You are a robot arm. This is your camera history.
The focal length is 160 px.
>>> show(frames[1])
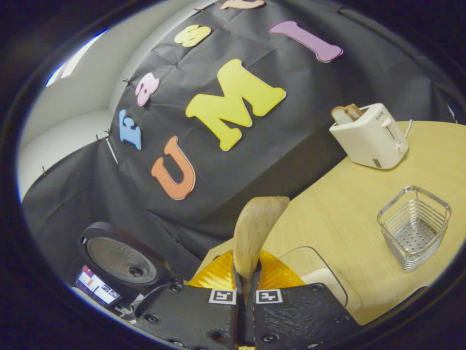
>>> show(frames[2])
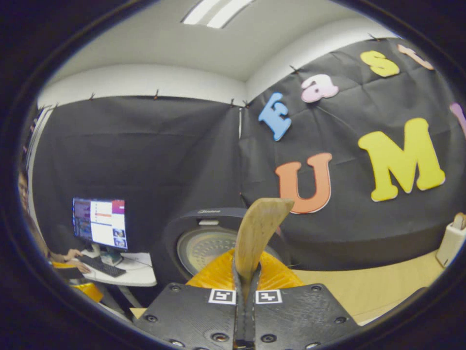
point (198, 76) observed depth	1.679 metres
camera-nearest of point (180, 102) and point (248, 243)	point (248, 243)
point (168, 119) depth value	1.123 metres
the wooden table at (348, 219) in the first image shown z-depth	0.308 metres
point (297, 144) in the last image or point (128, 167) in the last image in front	point (297, 144) in the last image
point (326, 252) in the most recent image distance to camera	0.581 metres
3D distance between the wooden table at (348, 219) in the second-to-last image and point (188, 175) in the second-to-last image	0.704 metres
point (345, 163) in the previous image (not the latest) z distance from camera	0.526 metres
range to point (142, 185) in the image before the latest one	0.938 metres
